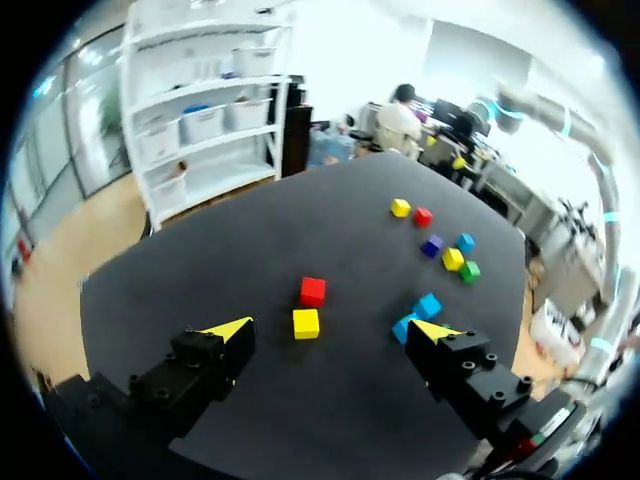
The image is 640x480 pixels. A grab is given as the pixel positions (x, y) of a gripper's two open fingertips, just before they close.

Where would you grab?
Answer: [[390, 202], [402, 220]]

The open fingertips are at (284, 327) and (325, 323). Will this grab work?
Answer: Yes

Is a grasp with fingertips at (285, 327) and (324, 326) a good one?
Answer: Yes

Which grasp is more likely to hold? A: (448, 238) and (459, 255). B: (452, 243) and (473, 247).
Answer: B

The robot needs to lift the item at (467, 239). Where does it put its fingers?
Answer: [[456, 234], [469, 258]]

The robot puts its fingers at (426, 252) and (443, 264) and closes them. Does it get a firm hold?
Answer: No

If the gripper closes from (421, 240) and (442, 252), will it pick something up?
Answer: Yes

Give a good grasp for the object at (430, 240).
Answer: [[421, 242], [440, 255]]

